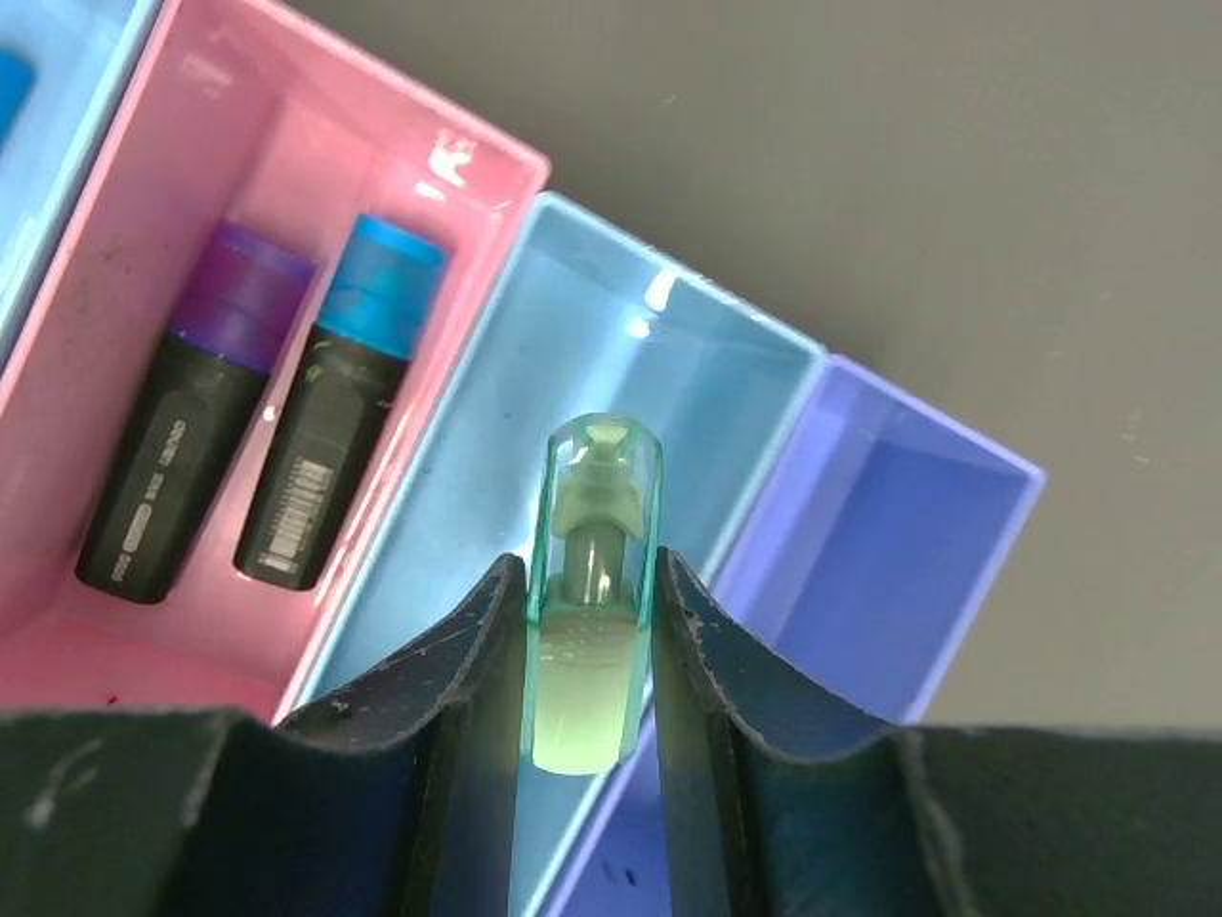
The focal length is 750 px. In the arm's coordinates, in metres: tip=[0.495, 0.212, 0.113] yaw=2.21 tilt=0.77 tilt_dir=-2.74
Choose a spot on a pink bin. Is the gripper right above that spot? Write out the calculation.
Pink bin: at (256, 123)
Going straight down, the gripper lands at: (592, 566)
Gap right in the image ≈ -0.074 m
Gap up in the image ≈ 0.101 m
Image right, in the arm's axes = (cos(yaw), sin(yaw)) = (cos(2.21), sin(2.21)) = (-0.597, 0.803)
Image up, in the arm's axes = (-sin(yaw), cos(yaw)) = (-0.803, -0.597)
Move = gap right · image right + gap up · image up = -0.074 · (-0.597, 0.803) + 0.101 · (-0.803, -0.597) = (-0.037, -0.120) m
Goal = tip + move = (0.495, 0.212) + (-0.037, -0.120) = (0.458, 0.092) m
Distance to move = √((-0.037)² + (-0.120)²) = 0.126 m
Lined up (within 0.02 m)? 0.126 ≥ 0.02, so no
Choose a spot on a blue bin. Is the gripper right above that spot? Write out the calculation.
Blue bin: at (79, 46)
Going straight down, the gripper lands at: (592, 566)
Gap right in the image ≈ -0.115 m
Gap up in the image ≈ 0.118 m
Image right, in the arm's axes = (cos(yaw), sin(yaw)) = (cos(2.21), sin(2.21)) = (-0.597, 0.803)
Image up, in the arm's axes = (-sin(yaw), cos(yaw)) = (-0.803, -0.597)
Move = gap right · image right + gap up · image up = -0.115 · (-0.597, 0.803) + 0.118 · (-0.803, -0.597) = (-0.026, -0.163) m
Goal = tip + move = (0.495, 0.212) + (-0.026, -0.163) = (0.469, 0.049) m
Distance to move = √((-0.026)² + (-0.163)²) = 0.165 m
Lined up (within 0.02 m)? 0.165 ≥ 0.02, so no
